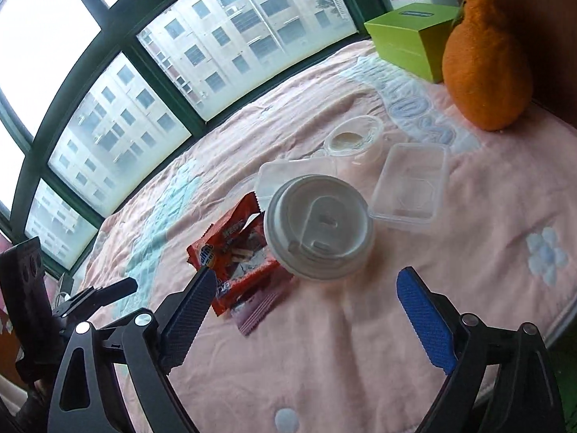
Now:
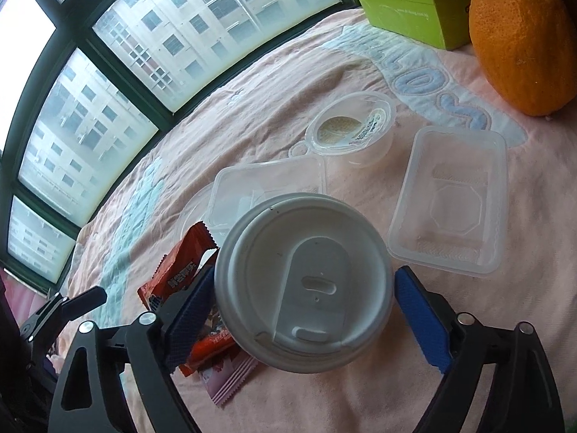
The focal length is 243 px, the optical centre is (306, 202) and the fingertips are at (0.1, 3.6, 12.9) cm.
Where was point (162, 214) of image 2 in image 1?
[201, 201]
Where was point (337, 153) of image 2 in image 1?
[344, 155]
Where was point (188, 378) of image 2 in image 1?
[220, 317]
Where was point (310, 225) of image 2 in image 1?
[323, 189]
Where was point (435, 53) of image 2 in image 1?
[424, 85]
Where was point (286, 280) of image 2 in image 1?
[309, 216]
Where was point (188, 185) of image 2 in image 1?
[226, 179]
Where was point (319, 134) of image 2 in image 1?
[333, 143]
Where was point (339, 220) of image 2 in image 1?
[340, 189]
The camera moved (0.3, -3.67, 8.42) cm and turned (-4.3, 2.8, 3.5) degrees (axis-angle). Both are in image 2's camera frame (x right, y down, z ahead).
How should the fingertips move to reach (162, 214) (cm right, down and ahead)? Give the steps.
Match in image 1: (201, 201)
Lens distortion: too large to triangulate
Depth by eye: about 29.7 cm
Right of the camera: about -20.3 cm
Down from the camera: about 1.6 cm
From the fingertips = (right, down, depth) - fingertips = (-20.3, 1.6, 29.7) - (0.1, 3.6, 12.9) = (-20.4, -2.0, 16.8) cm
Would the fingertips close on that exact spot? no
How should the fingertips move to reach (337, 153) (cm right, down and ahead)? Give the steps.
Match in image 1: (344, 155)
Lens distortion: too large to triangulate
Depth by eye: about 15.4 cm
Right of the camera = (x - centre x) * depth / focal length = (337 - 306) * 15.4 / 243 = 2.0 cm
Down from the camera = (y - centre y) * depth / focal length = (153 - 202) * 15.4 / 243 = -3.1 cm
From the fingertips = (right, down, depth) - fingertips = (2.0, -3.1, 15.4) - (0.1, 3.6, 12.9) = (1.9, -6.7, 2.5) cm
Would the fingertips close on that exact spot? no
